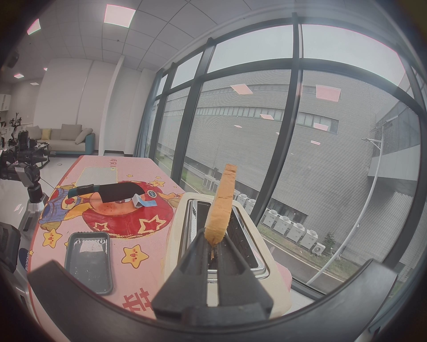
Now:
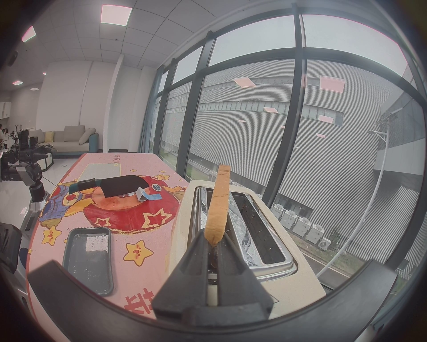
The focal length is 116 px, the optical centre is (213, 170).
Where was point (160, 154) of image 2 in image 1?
[156, 157]
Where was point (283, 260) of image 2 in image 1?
[257, 266]
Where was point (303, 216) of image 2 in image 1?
[298, 221]
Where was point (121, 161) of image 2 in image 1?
[118, 165]
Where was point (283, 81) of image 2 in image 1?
[280, 89]
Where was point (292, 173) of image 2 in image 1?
[286, 179]
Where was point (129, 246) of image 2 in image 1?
[127, 250]
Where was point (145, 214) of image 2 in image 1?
[140, 220]
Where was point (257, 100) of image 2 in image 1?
[254, 106]
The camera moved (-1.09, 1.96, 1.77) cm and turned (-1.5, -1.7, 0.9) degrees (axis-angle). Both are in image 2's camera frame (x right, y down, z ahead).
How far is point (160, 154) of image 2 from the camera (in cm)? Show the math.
In image 1: (156, 157)
Lens distortion: small
Corrected for the turn = (156, 157) rotated by (1.5, 1.7, -0.9) degrees = (160, 155)
Disparity in y = 155 - 154 = 1 px, too small to triangulate
Depth ≈ 282.7 cm
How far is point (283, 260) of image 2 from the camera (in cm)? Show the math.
In image 1: (257, 266)
Lens distortion: too large to triangulate
Depth ≈ 7.8 cm
